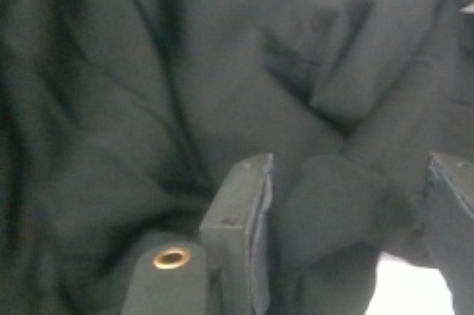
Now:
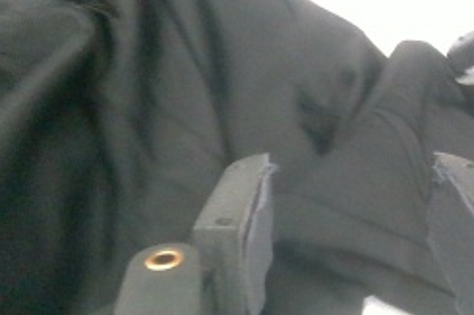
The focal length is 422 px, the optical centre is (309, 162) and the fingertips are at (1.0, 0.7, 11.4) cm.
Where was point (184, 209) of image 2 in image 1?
[118, 184]
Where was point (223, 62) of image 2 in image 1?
[172, 3]
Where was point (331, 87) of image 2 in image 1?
[308, 28]
